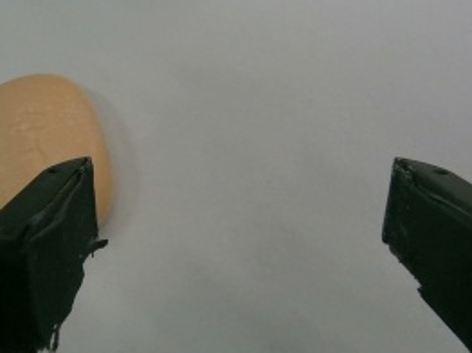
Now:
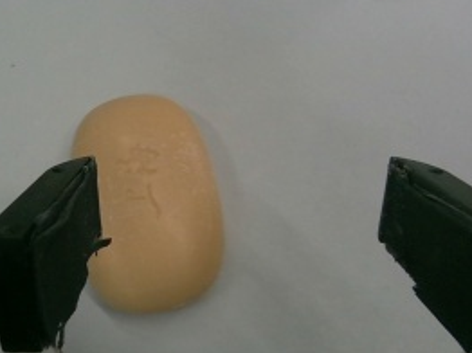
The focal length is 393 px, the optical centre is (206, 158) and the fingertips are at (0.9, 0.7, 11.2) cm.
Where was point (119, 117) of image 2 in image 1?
[16, 96]
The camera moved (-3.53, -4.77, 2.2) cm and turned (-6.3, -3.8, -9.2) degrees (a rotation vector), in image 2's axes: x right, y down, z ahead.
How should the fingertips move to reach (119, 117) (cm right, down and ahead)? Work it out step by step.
Match in image 1: (16, 96)
Lens distortion: small
Corrected for the turn = (16, 96) rotated by (6.3, 3.8, 9.2) degrees = (58, 26)
Parallax in y = 26 - 117 = -91 px
Pixels from centre = 26 - 158 = -132 px
Depth = (focal length · move down - pixels from centre · move ahead) / parallax = (393 · (-4.77) - (-132) · 2.2) / (-91) = (-1874.61 - (-290.4)) / (-91) = -1584.21 / (-91) = 17.4 cm
Right of the camera = (x - centre x) · depth / focal length = (119 - 206) · 17.4 / 393 = -3.9 cm
Down from the camera = (y - centre y) · depth / focal length = (117 - 158) · 17.4 / 393 = -1.8 cm
From the fingertips = (right, down, depth) - fingertips = (-3.9, -1.8, 17.4) - (0.9, 0.7, 11.2) = (-4.8, -2.5, 6.2) cm
Would the fingertips close on that exact spot? no
